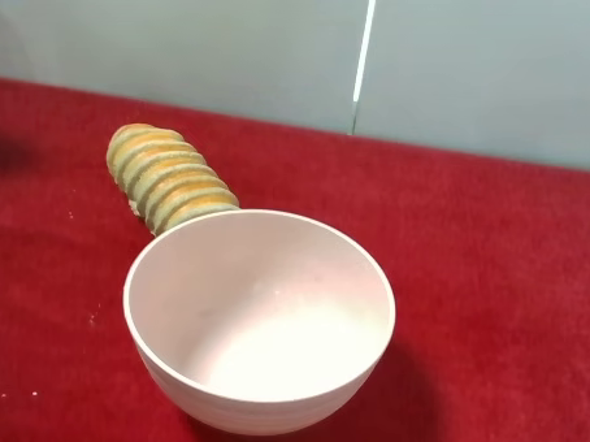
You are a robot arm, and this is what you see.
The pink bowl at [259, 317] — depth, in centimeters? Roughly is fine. about 50 centimeters
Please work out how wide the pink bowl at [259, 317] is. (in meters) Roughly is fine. about 0.14 meters
